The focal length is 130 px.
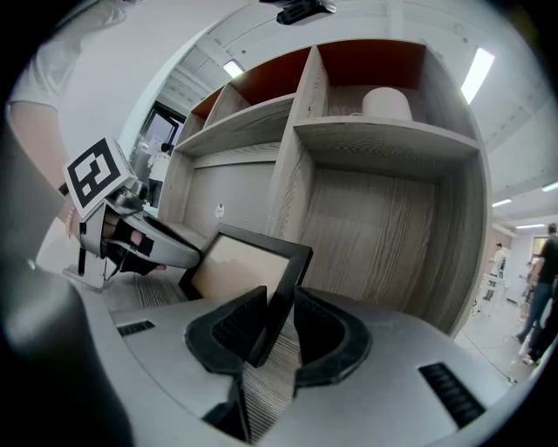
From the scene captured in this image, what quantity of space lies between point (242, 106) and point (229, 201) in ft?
1.178

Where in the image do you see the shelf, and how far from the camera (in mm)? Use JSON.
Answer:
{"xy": [384, 132], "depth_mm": 113}

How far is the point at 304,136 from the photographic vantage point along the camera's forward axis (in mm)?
174

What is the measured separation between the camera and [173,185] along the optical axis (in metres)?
0.500

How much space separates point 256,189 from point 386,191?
0.304 m

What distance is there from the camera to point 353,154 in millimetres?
181

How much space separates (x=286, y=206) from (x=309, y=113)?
6.63 inches

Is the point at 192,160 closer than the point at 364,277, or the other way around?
the point at 364,277

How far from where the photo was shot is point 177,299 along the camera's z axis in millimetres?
134

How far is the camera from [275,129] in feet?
0.856

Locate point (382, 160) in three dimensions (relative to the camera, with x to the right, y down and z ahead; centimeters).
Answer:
(15.9, -9.7, 16.7)

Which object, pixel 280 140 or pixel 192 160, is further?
pixel 192 160

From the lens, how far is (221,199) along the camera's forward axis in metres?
0.425

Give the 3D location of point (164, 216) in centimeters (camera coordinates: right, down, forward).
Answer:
(-54.7, -2.7, 49.5)

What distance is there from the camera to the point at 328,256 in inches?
9.71

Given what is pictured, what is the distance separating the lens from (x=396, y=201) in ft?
0.634

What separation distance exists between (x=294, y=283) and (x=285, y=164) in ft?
0.460

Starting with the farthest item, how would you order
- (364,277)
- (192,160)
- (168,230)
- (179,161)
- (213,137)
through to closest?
1. (192,160)
2. (179,161)
3. (213,137)
4. (364,277)
5. (168,230)
